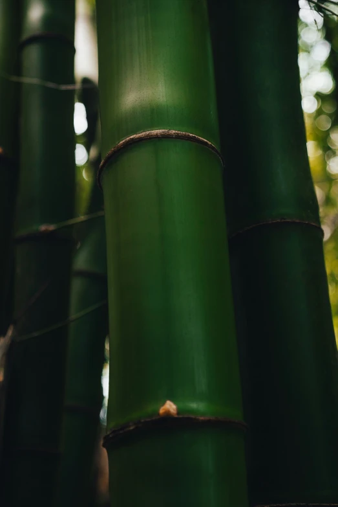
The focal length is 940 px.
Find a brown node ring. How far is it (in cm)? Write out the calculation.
Location: (170, 424)
Edges: (104, 437), (245, 423)
Apparent span = sqrt((245 - 104)^2 + (437 - 423)^2) = 142 px
Physical span: about 11.0 cm
Depth = focal length * physical span / apparent span = 940 * 11.0 / 142 = 72.8 cm
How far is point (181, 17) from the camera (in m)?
0.871
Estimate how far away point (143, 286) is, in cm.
77.4
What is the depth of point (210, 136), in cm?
84.3
